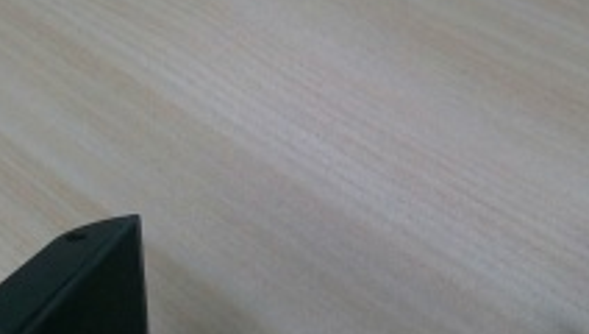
**Question:** Estimate the real-world distance between the surface at <529, 212> and the surface at <234, 201>. (Unit: centimetres) Round it. Just the number.
**Answer:** 6

**Question:** Estimate the real-world distance between the surface at <37, 101> and the surface at <34, 12>. (Unit: centimetres) Round it. Just the number.
**Answer:** 3

**Question:** Estimate the real-world distance between the surface at <190, 318> and the surface at <31, 134>. (Unit: centimetres) Round it. Just the number.
**Answer:** 6

**Question:** Check: the surface at <362, 82> nearer than 30 centimeters to camera?
**Answer:** yes

**Question:** Tell me how far into the scene the surface at <529, 212> sits, measured from the camera. (Unit: centimetres) Round it. Just the number.
**Answer:** 12

